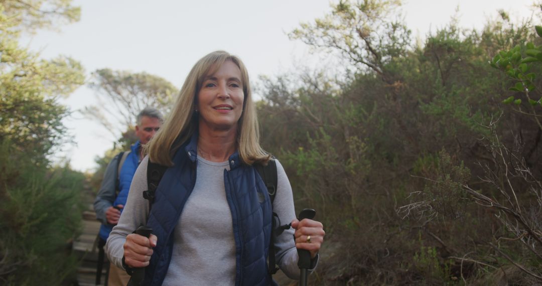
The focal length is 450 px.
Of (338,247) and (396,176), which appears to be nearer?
(338,247)

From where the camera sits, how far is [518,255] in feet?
12.5

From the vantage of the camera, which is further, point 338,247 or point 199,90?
point 338,247

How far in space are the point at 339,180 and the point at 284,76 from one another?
3.52 m

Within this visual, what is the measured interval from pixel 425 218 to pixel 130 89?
97.1 ft

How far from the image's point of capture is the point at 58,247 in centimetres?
698

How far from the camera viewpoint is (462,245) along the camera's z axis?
430cm

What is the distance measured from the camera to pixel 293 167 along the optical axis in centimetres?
762

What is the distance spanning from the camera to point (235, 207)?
2.14 meters

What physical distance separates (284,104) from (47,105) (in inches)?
168

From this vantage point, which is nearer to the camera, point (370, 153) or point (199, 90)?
point (199, 90)

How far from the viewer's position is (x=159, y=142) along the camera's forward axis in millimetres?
2283

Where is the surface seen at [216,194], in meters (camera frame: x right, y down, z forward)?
(-0.27, 0.25, 2.22)

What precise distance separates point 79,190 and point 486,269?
9066mm

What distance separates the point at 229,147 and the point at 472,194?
192 centimetres

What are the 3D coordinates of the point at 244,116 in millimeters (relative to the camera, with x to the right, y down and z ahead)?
(-149, -149, 2562)

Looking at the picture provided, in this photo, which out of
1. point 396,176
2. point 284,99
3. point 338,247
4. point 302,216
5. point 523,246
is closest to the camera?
point 302,216

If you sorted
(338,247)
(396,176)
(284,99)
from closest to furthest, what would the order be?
(338,247)
(396,176)
(284,99)

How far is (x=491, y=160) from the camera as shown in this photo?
5.48m

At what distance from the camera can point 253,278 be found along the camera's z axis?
2.10m

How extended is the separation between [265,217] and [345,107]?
5254 millimetres

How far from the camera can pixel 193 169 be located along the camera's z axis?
2.25 meters

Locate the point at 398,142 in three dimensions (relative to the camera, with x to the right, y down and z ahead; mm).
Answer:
(1830, -11, 6496)
